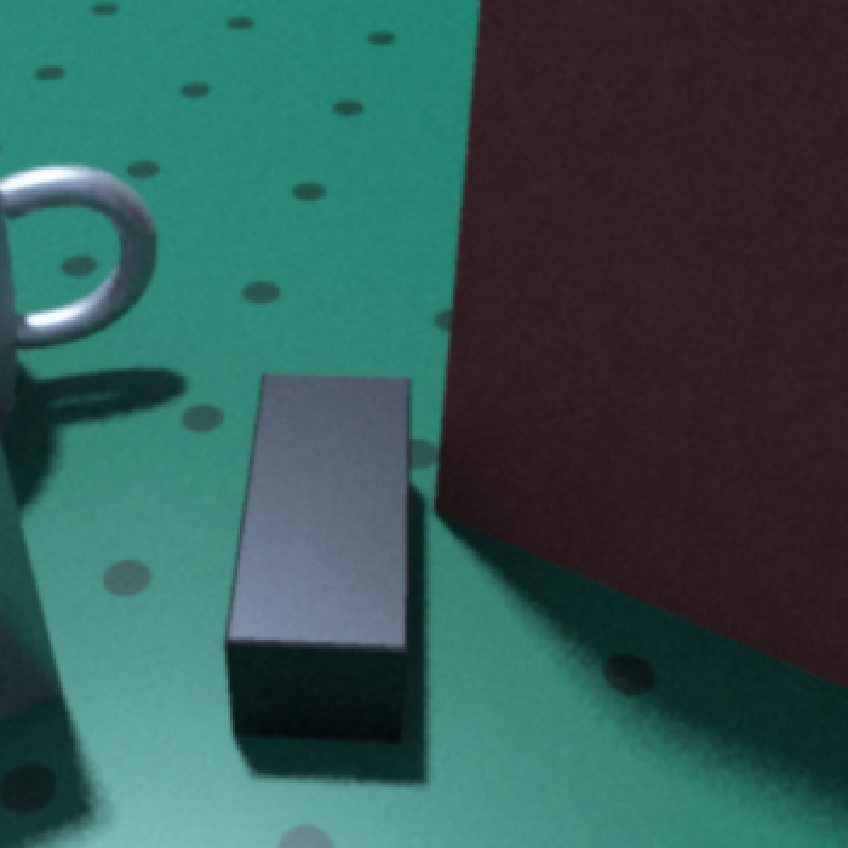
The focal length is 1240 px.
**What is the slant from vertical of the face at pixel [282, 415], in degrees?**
90

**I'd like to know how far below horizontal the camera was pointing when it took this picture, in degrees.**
42

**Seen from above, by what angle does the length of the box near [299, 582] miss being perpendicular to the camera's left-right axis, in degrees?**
3

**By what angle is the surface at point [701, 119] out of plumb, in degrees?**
0

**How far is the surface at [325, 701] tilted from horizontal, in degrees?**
90

